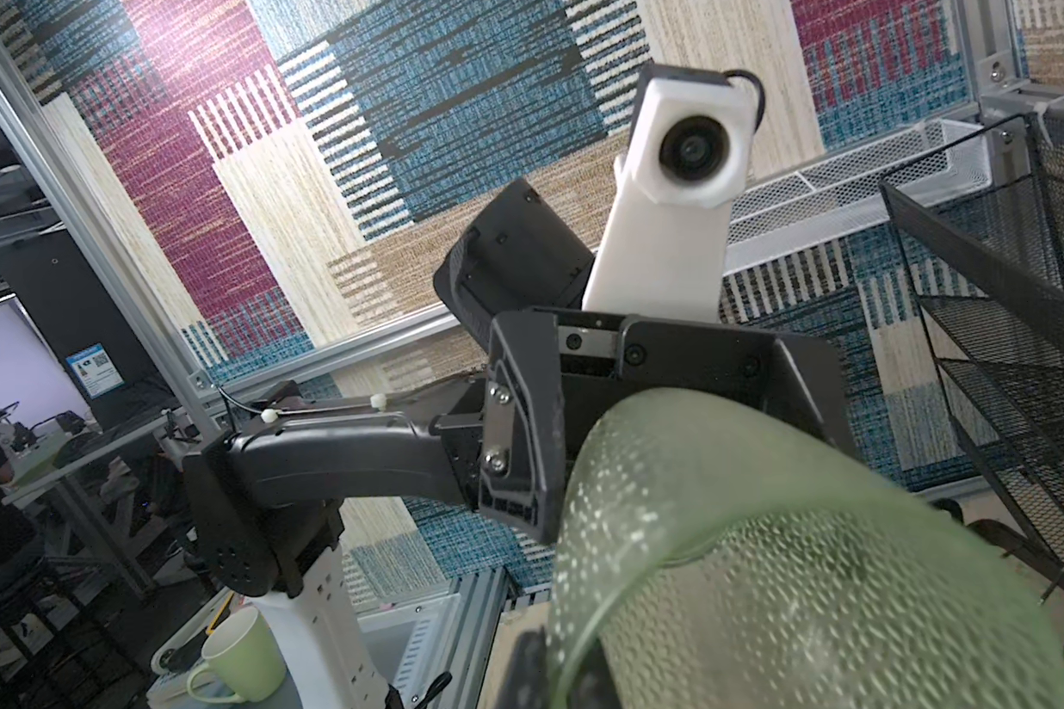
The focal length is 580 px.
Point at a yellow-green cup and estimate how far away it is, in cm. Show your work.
Location: (241, 654)
Edge pixels: (211, 634), (255, 701)
Size in pixels = √((255 − 211)² + (701 − 634)²) = 80 px
Real size ≈ 11.0 cm
Distance from the camera = focal length × real size ÷ size in pixels = 580 × 11.0 ÷ 80 = 79.8 cm
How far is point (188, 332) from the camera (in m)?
0.810
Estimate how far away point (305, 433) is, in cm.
37.7
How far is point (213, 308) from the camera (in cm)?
79.1
